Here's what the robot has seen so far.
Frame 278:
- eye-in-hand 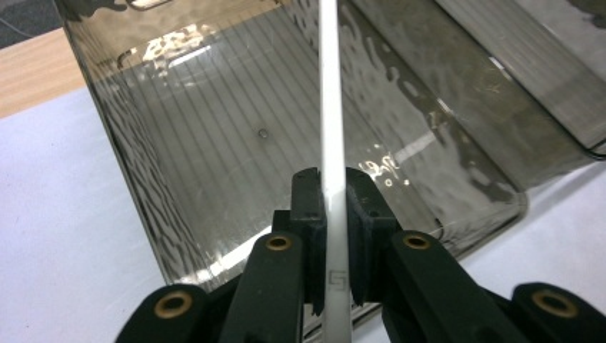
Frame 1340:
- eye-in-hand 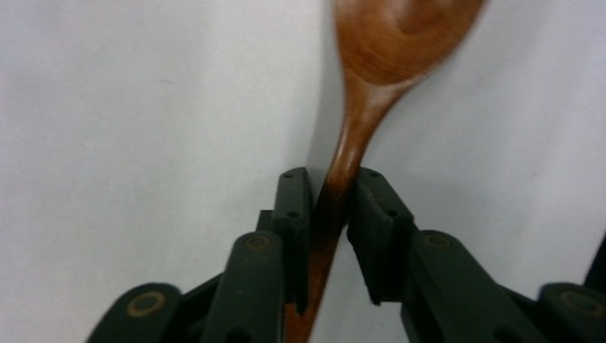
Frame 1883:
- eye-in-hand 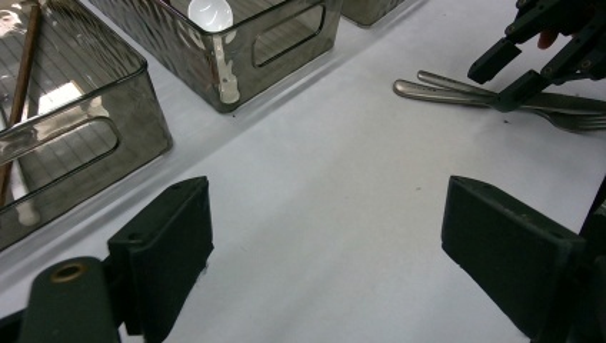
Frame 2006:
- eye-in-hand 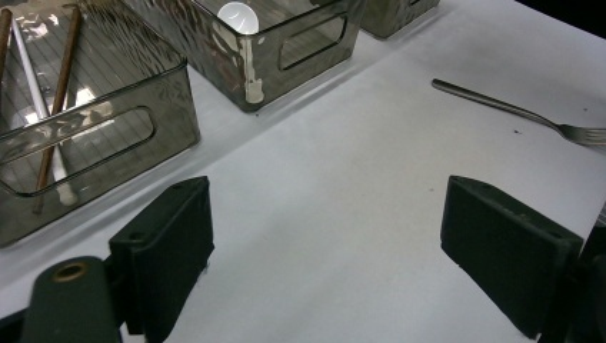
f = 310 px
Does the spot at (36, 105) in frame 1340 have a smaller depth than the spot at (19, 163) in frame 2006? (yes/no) Yes.
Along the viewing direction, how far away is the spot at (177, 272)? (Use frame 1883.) Approximately 7.6cm.
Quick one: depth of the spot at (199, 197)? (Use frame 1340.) Approximately 10.9cm.
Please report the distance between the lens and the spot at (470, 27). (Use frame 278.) Approximately 27.2cm.
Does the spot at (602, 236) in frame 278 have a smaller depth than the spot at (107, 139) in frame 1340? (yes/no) No.
